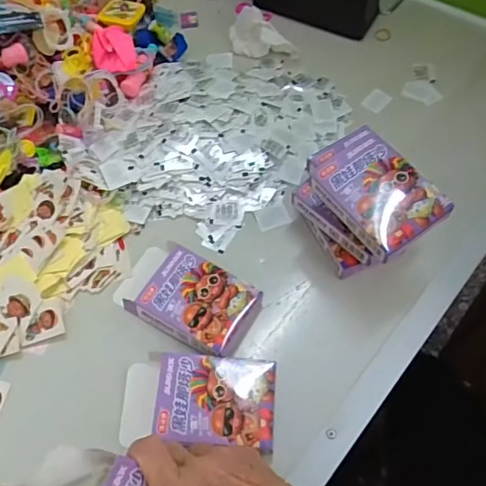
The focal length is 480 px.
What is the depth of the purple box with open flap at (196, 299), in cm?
41.8
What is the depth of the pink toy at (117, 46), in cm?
50.3
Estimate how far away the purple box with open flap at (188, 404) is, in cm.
37.8
